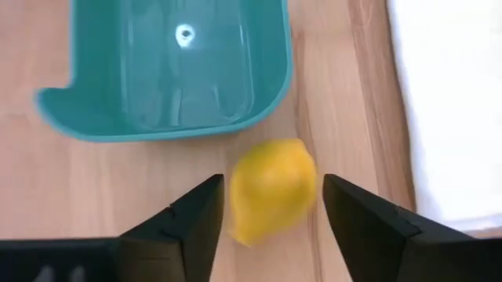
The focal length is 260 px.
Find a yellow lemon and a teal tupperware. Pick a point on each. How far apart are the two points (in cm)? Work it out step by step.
Yellow lemon: at (272, 180), depth ≈ 11.3 cm
Teal tupperware: at (182, 66), depth ≈ 16.0 cm
Gap in the image plane ≈ 8.4 cm
Depth gap = 16.0 - 11.3 = 4.7 cm
Distance = √(gap in the image plane² + depth gap²) = √(8.4² + 4.7²) = 9.6 cm
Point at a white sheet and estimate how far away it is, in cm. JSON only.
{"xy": [447, 30], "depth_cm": 16.7}
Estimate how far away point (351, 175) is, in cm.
15.8
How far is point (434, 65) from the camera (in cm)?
16.3
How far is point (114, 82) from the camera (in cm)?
14.8
